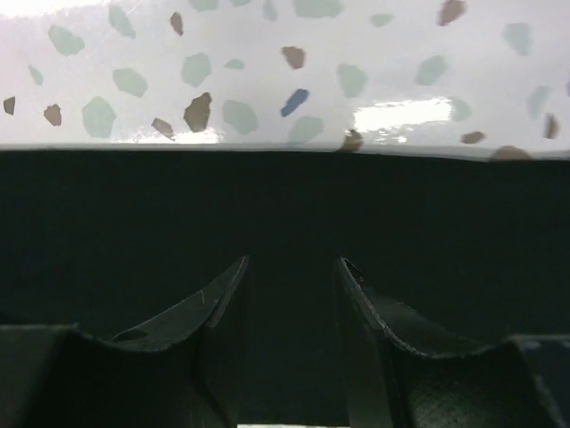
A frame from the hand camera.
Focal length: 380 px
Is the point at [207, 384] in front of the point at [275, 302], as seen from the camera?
Yes
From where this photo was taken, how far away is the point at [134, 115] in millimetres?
Looks like 183 mm.
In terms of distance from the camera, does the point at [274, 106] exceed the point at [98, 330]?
No
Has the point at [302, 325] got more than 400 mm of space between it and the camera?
No
